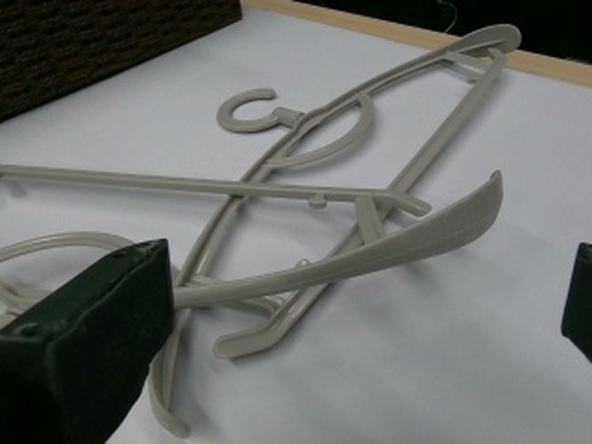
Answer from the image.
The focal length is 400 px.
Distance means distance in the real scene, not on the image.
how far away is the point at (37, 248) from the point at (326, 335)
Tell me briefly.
Around 18.5cm, point to point.
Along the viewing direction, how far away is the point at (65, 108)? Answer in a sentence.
It's 38.6cm away.
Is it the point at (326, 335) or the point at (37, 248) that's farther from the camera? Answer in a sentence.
The point at (37, 248) is farther.
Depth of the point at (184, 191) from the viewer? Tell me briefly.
28.0cm from the camera.
